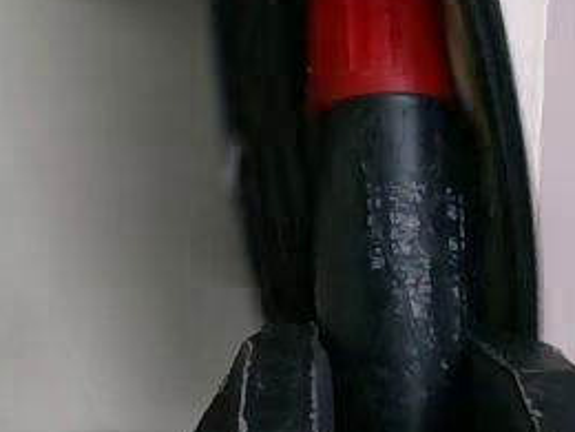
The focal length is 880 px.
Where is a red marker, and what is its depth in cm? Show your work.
Pixel: (372, 7)
Endpoints: (317, 310), (474, 305)
Span in the image = √((474 - 317)² + (310 - 305)²) = 157 px
Actual span ≈ 1.6 cm
Distance from the camera = focal length × actual span / span in the image = 880 × 1.6 / 157 = 9.0 cm
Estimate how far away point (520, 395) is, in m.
0.077
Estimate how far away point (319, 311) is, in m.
0.093
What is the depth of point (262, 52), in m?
0.100
